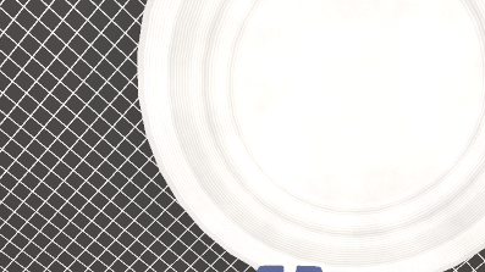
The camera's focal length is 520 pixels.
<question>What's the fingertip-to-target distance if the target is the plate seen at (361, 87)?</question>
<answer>183 millimetres</answer>
